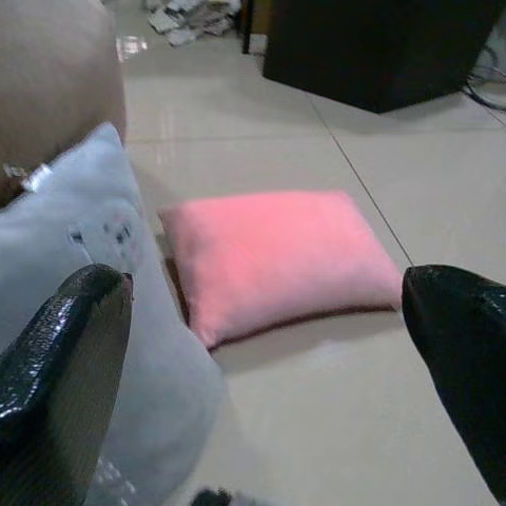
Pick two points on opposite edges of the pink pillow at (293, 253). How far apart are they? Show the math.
Actual size ≈ 31.5 cm
Edge pixels: (180, 279), (374, 236)
Apparent size = √((374 − 180)² + (279 − 236)²) = 199 px
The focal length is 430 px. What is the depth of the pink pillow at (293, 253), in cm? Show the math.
Depth = focal length × actual size / apparent size = 430 × 31.5 / 199 = 68.1 cm
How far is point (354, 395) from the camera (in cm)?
60.2
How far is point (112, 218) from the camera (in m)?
0.369
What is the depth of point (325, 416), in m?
0.579
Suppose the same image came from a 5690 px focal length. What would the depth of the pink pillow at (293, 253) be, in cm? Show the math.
Depth = focal length × actual size / apparent size = 5690 × 31.5 / 199 = 900.7 cm
